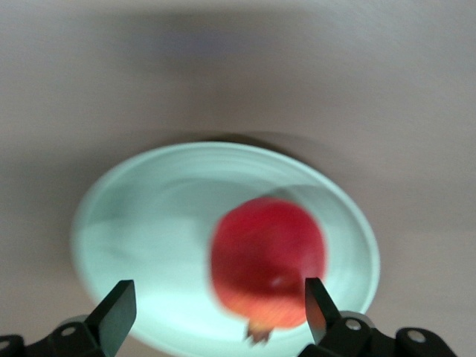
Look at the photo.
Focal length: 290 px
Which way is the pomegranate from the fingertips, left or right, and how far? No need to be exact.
Right: 0.03 m.
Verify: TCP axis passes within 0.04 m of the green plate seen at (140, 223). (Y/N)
N.
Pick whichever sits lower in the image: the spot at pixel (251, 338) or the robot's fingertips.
The spot at pixel (251, 338).
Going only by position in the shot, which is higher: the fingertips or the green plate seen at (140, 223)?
The green plate seen at (140, 223).
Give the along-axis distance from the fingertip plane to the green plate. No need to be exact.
0.07 m.
